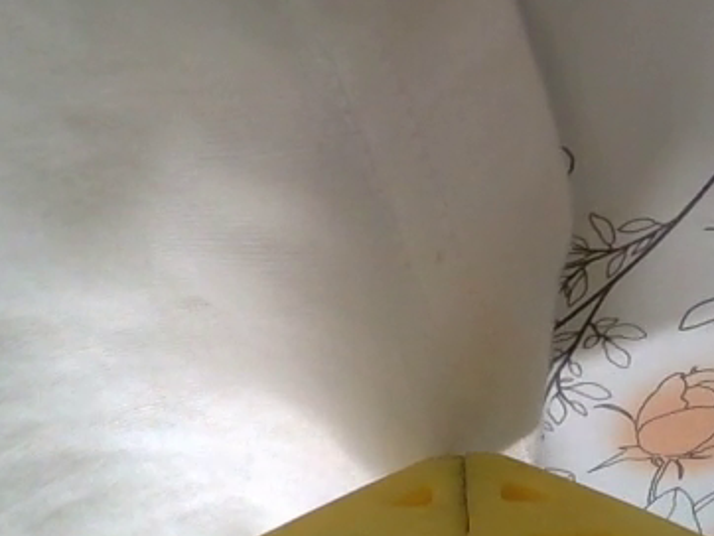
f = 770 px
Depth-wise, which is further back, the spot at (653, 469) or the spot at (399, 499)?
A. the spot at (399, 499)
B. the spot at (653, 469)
B
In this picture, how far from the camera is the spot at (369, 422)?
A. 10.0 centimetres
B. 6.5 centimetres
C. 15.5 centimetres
A
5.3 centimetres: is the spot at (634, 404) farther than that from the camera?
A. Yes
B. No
A
